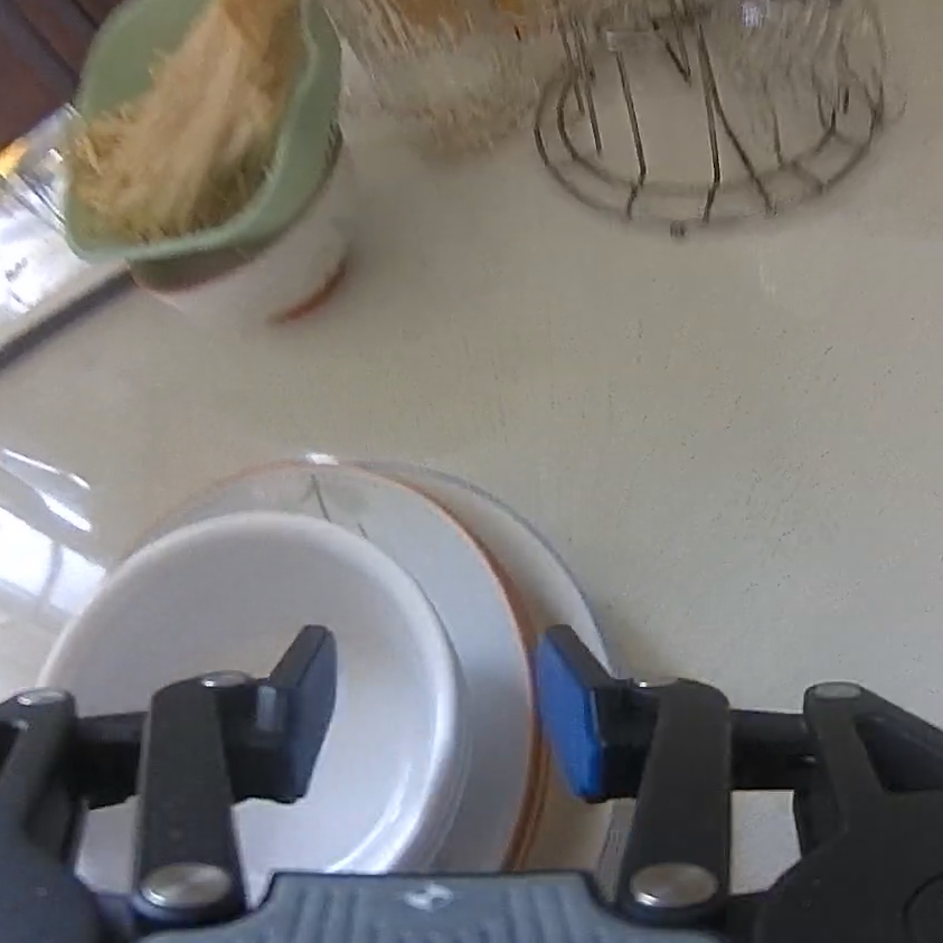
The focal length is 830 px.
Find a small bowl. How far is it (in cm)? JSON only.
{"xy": [266, 283], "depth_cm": 34.3}
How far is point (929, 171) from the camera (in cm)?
29.2
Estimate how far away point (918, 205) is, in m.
0.286
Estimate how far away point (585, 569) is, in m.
0.275
